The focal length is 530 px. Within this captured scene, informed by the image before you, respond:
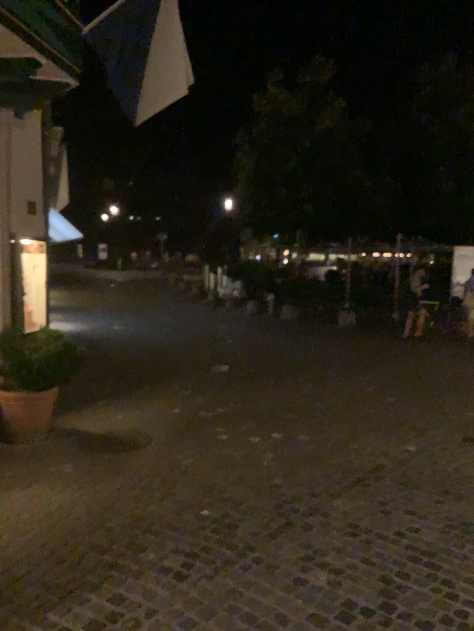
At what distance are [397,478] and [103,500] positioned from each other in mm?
2241

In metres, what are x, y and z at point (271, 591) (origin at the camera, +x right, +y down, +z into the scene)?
(0.18, 1.41, 2.66)

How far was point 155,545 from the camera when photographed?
308cm

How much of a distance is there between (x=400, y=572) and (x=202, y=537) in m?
1.13

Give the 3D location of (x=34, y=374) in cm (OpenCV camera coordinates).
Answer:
(-176, 58, 466)

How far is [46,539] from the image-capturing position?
3.11 metres

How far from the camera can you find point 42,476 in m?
4.05

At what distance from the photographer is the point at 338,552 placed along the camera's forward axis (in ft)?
10.0

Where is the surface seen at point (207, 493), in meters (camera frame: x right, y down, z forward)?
(-0.20, 1.32, 3.81)

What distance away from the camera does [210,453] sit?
4641mm

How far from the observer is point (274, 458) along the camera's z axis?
454 centimetres

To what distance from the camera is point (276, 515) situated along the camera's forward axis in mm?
3490

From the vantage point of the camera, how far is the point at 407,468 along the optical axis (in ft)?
14.5

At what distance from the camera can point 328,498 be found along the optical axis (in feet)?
12.4
